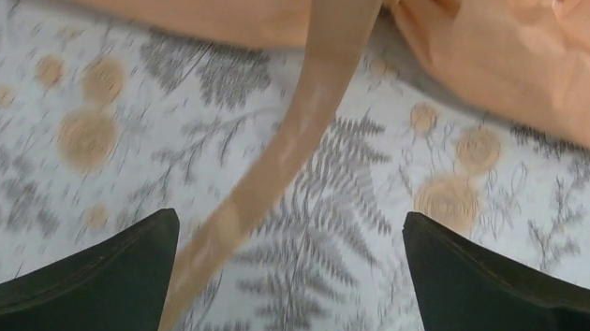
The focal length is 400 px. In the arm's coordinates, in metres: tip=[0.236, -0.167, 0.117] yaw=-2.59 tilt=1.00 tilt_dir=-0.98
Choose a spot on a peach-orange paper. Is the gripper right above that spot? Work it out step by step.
Peach-orange paper: pixel (554, 38)
Where the gripper would land: (306, 219)
Error right in the image: about 0.128 m
Error up in the image: about 0.090 m
Image right, in the arm's axes = (cos(yaw), sin(yaw)) = (cos(-2.59), sin(-2.59)) = (-0.852, -0.524)
Image up, in the arm's axes = (-sin(yaw), cos(yaw)) = (0.524, -0.852)
Move = error right * image right + error up * image up = 0.128 * (-0.852, -0.524) + 0.090 * (0.524, -0.852) = (-0.062, -0.144) m
Target = tip + move = (0.236, -0.167) + (-0.062, -0.144) = (0.174, -0.311) m
Distance to move = sqrt((-0.062)^2 + (-0.144)^2) = 0.157 m
Lined up (within 0.02 m)? 0.157 >= 0.02, so no
